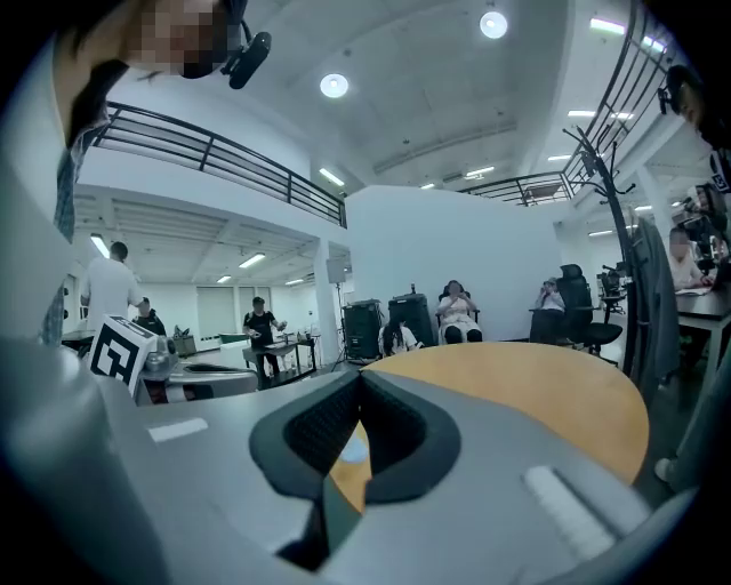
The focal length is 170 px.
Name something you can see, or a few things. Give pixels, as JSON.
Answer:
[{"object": "pale blob", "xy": [353, 450]}]

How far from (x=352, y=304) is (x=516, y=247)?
255.8 centimetres

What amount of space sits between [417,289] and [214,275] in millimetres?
4924

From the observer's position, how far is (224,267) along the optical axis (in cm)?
358.3

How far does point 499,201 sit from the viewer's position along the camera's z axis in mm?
2068

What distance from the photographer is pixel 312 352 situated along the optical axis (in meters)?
2.275

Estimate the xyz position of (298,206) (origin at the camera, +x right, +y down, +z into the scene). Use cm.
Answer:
(-110.0, -133.9, 256.7)

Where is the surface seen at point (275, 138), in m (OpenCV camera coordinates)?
(-1.581, -2.620, 2.263)

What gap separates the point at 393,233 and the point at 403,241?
0.772 ft

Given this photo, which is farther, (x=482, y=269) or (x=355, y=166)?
(x=355, y=166)

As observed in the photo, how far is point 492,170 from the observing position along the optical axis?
3959 millimetres

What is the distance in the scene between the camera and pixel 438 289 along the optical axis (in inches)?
98.07

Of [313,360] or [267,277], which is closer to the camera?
[313,360]

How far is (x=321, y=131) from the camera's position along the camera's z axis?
286.7 cm

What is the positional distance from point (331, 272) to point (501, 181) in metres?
4.016

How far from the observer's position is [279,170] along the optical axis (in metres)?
2.278

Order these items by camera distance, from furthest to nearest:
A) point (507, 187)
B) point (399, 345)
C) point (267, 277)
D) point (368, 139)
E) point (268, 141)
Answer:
point (267, 277) → point (368, 139) → point (507, 187) → point (268, 141) → point (399, 345)

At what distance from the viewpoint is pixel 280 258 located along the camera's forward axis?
3.633 metres
